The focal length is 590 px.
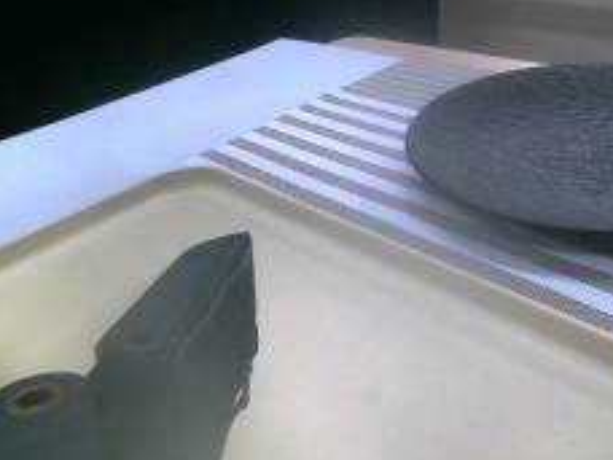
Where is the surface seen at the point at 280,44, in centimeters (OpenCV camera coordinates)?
(-2.4, -19.5, 62.2)

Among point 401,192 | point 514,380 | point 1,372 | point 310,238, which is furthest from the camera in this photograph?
point 401,192

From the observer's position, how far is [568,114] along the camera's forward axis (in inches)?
13.81

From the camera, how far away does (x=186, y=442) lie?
0.234 ft

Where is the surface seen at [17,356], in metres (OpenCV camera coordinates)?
(-0.118, 0.053, 0.260)

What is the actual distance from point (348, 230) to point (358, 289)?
3.8 cm

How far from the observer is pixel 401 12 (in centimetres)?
123.2

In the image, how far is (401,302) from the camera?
0.241 meters

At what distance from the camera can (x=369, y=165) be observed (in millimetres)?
357

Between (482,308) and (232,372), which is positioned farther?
(482,308)

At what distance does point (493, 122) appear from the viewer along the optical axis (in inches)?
13.92

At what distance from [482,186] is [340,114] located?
0.168 metres

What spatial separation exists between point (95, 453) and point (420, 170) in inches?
10.06

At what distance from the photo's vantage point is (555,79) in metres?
0.377

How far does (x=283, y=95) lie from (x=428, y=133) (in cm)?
18.4

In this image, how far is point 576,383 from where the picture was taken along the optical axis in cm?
18.8

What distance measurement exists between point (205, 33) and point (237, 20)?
2.48 inches

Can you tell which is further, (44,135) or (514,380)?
(44,135)

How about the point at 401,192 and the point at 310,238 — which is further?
the point at 401,192

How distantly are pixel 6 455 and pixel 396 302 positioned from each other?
0.196 meters

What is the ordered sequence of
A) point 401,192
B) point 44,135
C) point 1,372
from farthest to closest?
1. point 44,135
2. point 401,192
3. point 1,372

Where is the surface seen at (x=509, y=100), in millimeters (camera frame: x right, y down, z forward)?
(133, -85, 368)

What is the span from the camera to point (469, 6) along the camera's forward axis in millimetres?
1562
